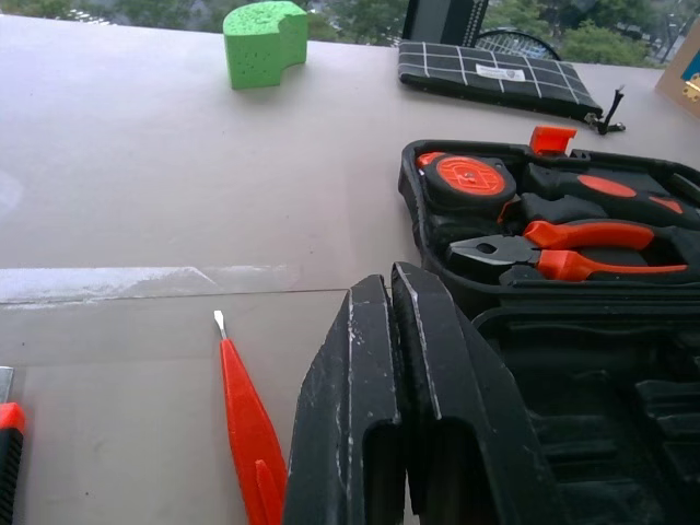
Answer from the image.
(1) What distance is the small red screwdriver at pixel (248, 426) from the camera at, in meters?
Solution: 0.164
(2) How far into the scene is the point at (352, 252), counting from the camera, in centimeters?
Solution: 25.0
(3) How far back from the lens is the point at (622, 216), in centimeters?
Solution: 27.2
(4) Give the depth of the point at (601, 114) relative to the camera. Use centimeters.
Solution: 43.0
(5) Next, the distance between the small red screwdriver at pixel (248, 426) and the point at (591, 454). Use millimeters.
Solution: 134
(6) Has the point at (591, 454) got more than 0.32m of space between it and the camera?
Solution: no
